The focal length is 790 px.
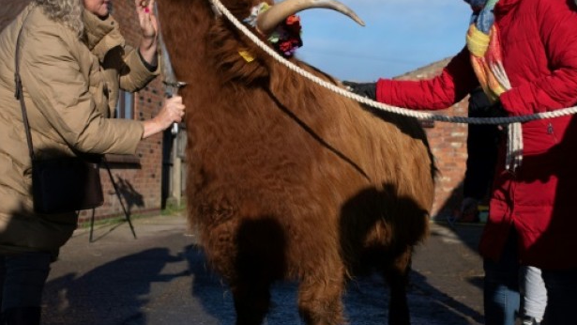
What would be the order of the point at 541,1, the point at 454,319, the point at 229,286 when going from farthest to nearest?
the point at 454,319, the point at 229,286, the point at 541,1

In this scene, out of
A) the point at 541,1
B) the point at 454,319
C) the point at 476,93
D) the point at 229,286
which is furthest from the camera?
the point at 454,319

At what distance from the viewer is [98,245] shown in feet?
34.3

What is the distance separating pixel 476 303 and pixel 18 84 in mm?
4612

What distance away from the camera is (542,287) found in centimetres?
489

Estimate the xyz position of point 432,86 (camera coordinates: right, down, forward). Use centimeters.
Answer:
(75, -39, 410)

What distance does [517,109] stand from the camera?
3180 mm

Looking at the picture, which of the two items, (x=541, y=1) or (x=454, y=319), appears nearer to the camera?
(x=541, y=1)

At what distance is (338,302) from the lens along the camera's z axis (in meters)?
3.77

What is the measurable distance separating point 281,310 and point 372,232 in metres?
1.98

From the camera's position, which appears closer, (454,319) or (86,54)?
(86,54)

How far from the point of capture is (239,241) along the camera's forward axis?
3.63 metres

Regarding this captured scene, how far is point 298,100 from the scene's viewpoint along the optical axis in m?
3.81

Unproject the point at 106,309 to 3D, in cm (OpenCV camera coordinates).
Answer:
(-137, 111, 597)

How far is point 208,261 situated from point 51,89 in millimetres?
1163

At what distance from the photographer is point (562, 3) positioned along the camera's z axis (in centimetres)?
326

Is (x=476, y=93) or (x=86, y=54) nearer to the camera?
(x=86, y=54)

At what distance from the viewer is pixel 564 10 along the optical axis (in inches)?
127

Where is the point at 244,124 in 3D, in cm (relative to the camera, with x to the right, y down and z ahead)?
(-20, -17, 359)

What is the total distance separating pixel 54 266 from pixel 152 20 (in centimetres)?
516

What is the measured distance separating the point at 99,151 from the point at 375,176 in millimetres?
1620

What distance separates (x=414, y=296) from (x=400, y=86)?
3252 mm

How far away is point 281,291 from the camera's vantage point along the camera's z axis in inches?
273
